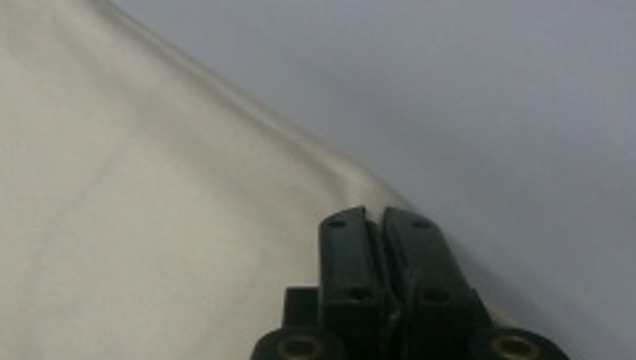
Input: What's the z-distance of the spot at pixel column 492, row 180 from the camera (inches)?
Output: 5.5 in
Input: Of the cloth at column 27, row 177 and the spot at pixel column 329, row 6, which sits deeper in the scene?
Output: The spot at pixel column 329, row 6
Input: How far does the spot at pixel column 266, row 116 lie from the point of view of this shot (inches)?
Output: 5.9 in
